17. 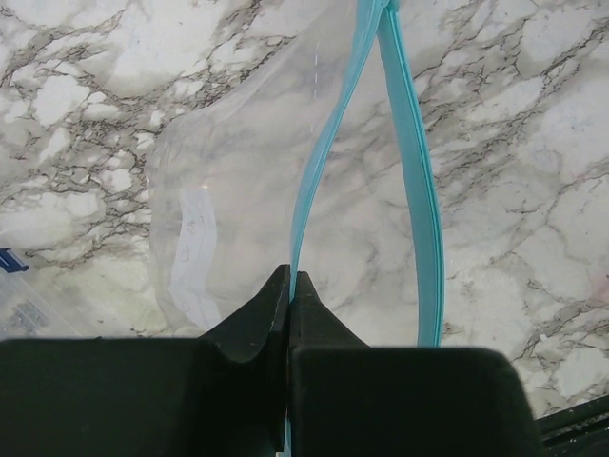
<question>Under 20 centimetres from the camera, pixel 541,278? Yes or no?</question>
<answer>No</answer>
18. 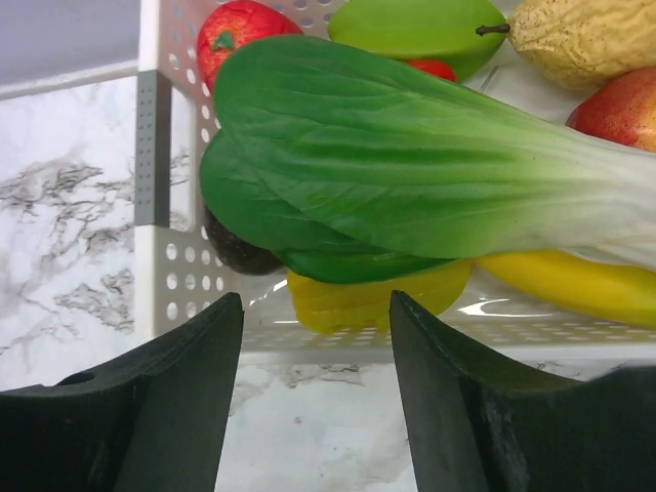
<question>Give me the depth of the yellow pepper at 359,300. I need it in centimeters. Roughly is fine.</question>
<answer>20</answer>
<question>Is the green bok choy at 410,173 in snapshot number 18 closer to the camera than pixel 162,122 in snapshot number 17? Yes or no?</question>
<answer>Yes</answer>
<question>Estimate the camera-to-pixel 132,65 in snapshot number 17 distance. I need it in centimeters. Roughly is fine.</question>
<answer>35</answer>
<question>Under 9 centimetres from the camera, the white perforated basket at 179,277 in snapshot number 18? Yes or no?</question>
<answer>No</answer>
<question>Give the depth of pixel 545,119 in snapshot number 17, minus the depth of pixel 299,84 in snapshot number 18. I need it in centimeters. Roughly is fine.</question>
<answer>18</answer>
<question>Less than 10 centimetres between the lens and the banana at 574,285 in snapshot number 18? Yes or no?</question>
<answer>No</answer>
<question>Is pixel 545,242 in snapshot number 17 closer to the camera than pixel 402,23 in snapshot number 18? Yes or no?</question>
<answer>No</answer>
